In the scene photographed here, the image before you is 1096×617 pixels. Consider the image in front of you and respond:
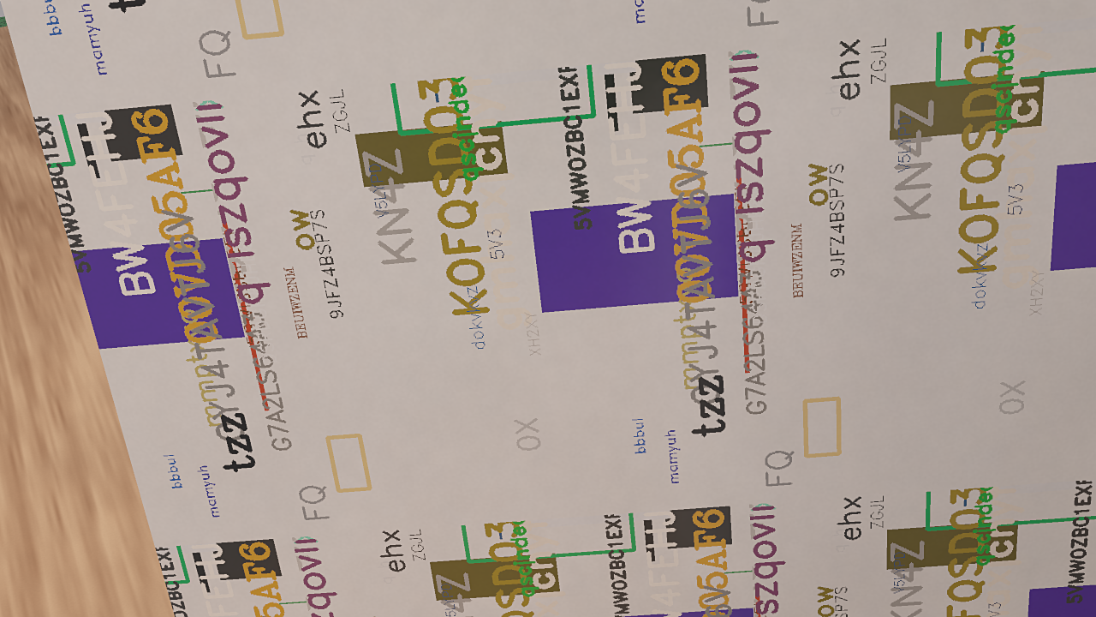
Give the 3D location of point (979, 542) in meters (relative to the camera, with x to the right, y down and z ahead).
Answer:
(0.086, 0.046, 0.276)

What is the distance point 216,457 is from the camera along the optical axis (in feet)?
0.89

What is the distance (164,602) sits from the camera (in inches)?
18.85

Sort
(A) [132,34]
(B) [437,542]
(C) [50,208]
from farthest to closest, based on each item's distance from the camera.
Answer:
(C) [50,208], (B) [437,542], (A) [132,34]

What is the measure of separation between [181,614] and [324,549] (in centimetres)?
3.5

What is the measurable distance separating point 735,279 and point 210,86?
0.10m

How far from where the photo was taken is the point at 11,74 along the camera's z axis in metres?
1.12

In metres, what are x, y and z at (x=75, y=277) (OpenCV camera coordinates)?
(-0.252, -0.017, 0.740)

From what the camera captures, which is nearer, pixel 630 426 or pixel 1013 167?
pixel 1013 167

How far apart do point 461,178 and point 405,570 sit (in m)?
0.09

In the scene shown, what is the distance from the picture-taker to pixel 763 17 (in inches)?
9.02

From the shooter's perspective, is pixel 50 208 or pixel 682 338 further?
pixel 50 208

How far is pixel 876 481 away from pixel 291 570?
0.388 ft

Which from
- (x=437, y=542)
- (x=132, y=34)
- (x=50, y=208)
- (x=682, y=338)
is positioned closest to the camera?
(x=132, y=34)

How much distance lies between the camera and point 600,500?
27.3 cm

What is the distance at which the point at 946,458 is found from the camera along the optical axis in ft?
0.88

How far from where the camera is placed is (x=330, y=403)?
0.868ft

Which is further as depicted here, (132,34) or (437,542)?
(437,542)

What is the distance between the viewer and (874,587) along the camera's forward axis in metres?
0.28

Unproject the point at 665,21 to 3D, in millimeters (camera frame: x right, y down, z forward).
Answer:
(19, -47, 230)

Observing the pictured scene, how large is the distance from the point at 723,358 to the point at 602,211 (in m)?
0.04

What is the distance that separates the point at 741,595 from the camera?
11.14 inches

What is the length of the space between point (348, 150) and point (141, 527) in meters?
0.32
